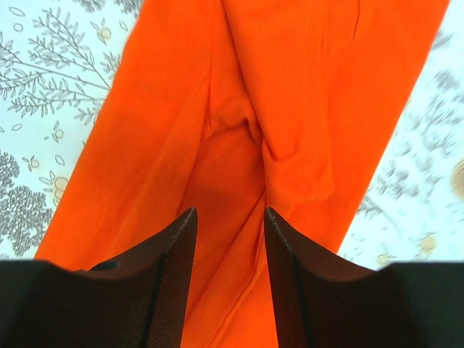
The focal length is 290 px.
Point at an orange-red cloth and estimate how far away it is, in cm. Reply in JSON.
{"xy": [243, 106], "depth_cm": 20.2}
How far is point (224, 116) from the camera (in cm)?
20.7
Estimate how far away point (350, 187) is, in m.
0.22
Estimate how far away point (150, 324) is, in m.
0.07
